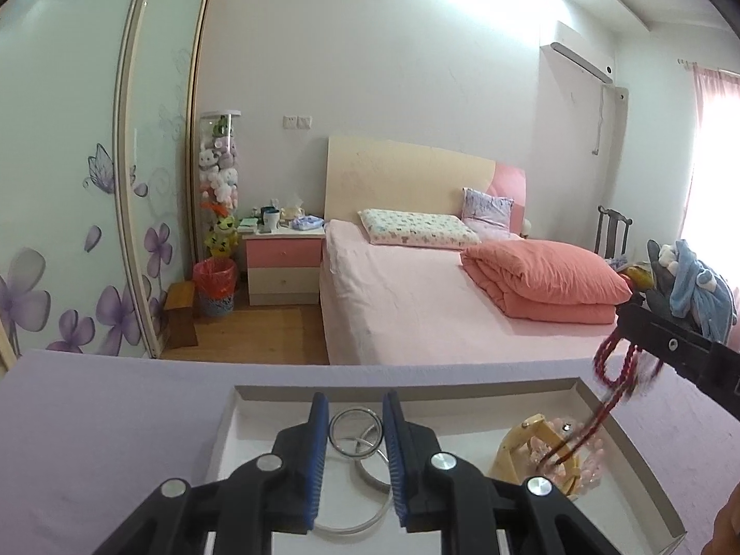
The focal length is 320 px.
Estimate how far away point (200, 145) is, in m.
1.535
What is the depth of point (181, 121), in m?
1.390
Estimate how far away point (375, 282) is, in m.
1.250
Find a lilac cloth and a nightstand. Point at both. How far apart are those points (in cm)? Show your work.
Lilac cloth: pixel (143, 408), depth ~ 22.9 cm
Nightstand: pixel (284, 259), depth ~ 176.9 cm
Offset across the image ~ 50.6 cm
Depth offset = 176.9 - 22.9 = 154.0 cm
Distance = sqrt(offset across the image**2 + depth offset**2) = sqrt(50.6**2 + 154.0**2) = 162.1 cm
